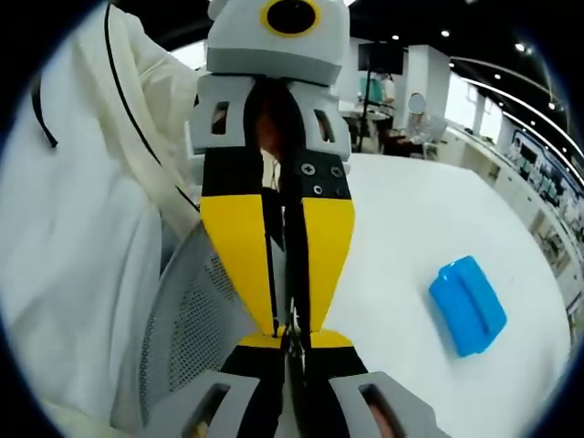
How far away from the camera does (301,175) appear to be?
0.073 metres

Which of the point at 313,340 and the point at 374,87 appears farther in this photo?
the point at 374,87

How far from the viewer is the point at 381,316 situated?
10.10 inches

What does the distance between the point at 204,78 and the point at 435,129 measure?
243.7 centimetres

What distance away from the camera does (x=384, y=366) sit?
200 mm

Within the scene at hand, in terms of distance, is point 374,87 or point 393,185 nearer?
point 393,185

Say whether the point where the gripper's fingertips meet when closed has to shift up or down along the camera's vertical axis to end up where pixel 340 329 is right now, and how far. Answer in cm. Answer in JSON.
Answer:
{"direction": "down", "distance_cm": 7.6}

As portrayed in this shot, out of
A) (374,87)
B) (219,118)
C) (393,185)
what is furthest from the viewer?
(374,87)

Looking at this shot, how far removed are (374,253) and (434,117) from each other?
2182 millimetres

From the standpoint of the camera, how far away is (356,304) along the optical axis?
0.275 metres

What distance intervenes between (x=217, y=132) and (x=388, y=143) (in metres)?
2.334

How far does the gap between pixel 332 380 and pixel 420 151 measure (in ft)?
7.706

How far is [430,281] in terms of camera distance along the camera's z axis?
0.956 ft

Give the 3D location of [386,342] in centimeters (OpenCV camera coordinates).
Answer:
(13.4, 15.8, 22.5)

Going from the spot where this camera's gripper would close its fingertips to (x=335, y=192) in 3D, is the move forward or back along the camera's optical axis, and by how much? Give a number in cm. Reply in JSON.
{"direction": "back", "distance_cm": 5.1}

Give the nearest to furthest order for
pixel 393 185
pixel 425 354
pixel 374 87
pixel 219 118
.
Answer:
pixel 219 118 < pixel 425 354 < pixel 393 185 < pixel 374 87

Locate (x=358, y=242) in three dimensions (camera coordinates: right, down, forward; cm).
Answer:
(12.7, 1.7, 36.7)

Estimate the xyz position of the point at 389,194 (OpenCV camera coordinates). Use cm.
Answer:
(26.8, -11.0, 49.0)

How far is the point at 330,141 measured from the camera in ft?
0.266

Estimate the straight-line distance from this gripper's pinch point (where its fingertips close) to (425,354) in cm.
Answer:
24.2

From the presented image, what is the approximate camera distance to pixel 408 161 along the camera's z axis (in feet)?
2.252

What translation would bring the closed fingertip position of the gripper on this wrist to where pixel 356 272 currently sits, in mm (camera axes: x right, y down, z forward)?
(104, 5, 192)

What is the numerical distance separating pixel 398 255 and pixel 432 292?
102 millimetres

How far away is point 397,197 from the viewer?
1.580 feet

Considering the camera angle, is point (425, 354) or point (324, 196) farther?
point (425, 354)

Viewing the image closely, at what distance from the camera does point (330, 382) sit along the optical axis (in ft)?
0.161

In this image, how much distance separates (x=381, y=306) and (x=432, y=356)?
0.129 metres
